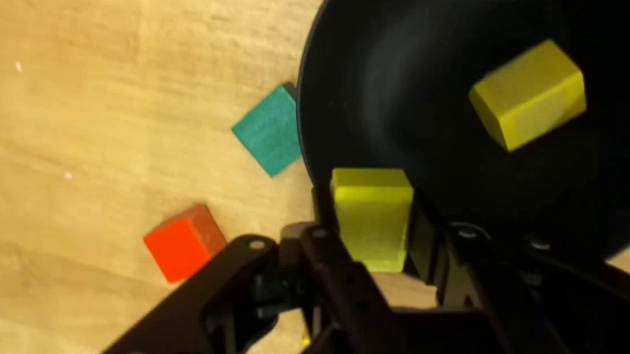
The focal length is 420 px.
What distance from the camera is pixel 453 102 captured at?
24.2cm

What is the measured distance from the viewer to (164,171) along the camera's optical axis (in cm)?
27.9

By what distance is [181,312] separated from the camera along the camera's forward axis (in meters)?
0.090

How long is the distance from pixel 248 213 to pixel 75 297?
0.535 ft

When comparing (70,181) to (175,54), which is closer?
(175,54)

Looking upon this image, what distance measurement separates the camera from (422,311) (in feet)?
0.320

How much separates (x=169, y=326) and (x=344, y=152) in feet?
0.509

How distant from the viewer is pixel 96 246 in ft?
0.994

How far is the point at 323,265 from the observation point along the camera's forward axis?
103mm

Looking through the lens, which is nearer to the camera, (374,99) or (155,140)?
(374,99)

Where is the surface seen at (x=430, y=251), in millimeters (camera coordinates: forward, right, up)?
(140, 38, -25)

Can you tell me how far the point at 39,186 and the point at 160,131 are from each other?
10.7 centimetres

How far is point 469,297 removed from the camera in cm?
10.1

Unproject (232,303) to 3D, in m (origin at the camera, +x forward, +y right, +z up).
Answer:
(0.097, -0.019, -0.030)

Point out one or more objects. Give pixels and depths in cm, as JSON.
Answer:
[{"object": "red block", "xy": [177, 251], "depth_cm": 26.3}, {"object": "black bowl", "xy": [326, 89], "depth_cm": 21.0}, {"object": "yellow block", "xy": [371, 219], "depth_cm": 15.5}, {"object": "green block", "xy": [269, 134], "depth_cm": 23.3}]

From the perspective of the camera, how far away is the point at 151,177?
11.08 inches

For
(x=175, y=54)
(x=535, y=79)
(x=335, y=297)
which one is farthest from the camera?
(x=175, y=54)

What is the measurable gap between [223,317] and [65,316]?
30.3 centimetres
